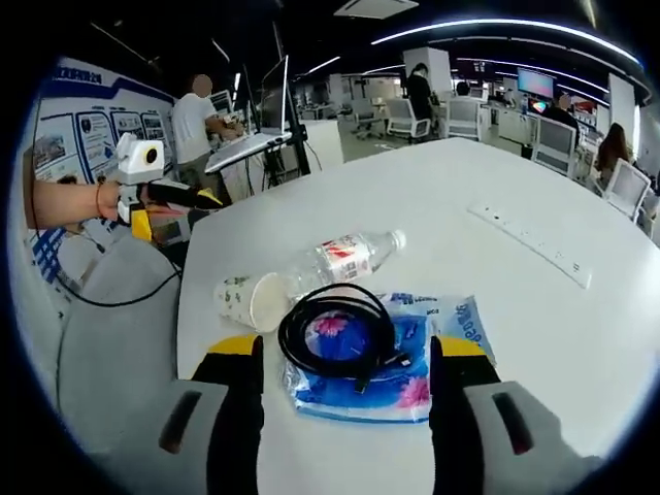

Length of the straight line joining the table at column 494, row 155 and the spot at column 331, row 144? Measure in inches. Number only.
64.1
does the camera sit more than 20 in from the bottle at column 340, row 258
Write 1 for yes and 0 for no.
0
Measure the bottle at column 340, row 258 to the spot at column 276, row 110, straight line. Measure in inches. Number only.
21.2
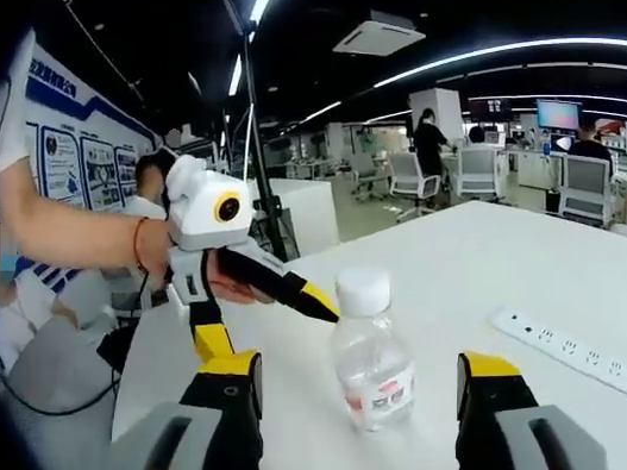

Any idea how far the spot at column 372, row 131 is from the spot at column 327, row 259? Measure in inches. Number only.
197.3
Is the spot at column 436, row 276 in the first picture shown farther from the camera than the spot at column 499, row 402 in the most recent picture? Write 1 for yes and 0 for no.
1
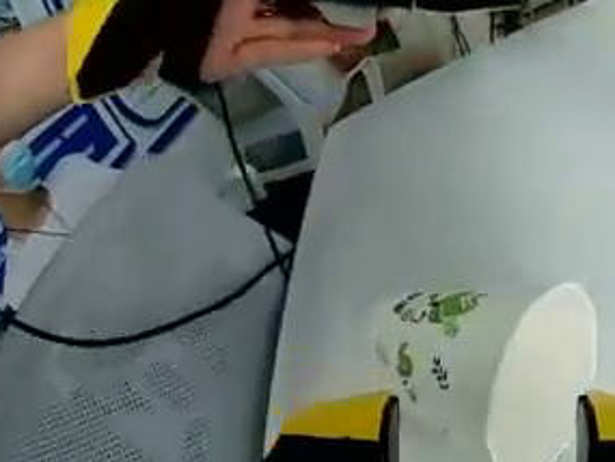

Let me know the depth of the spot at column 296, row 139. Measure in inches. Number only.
57.0
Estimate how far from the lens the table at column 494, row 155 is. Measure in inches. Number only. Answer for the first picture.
25.7
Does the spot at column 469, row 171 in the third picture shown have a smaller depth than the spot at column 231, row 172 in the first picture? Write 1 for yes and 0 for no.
1
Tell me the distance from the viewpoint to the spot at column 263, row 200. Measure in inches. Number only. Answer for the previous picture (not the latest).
27.4
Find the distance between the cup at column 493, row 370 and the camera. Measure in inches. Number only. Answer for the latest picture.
4.9
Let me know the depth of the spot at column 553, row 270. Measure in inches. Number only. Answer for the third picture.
8.2
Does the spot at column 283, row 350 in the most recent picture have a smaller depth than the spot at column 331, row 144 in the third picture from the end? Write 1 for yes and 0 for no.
1
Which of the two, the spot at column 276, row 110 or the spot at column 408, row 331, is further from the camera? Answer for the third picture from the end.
spot at column 276, row 110
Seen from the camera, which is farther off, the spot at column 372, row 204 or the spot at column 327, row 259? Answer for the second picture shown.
spot at column 372, row 204
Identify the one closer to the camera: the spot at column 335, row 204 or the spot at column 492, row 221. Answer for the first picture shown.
spot at column 492, row 221
